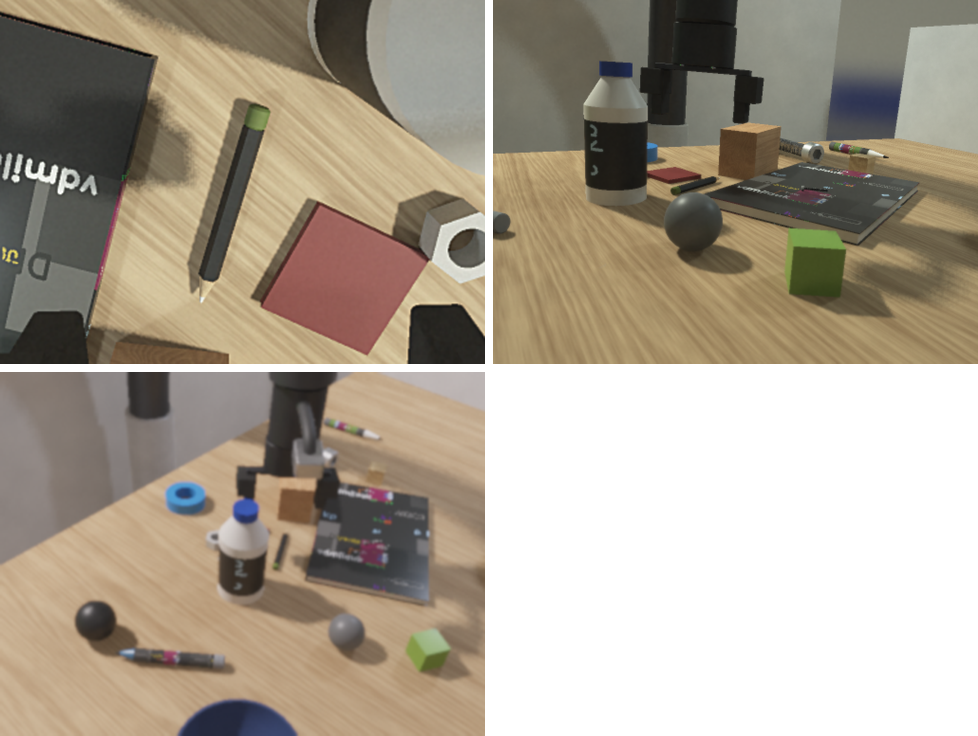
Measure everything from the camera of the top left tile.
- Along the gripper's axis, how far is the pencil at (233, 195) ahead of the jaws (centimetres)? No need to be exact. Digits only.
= 7
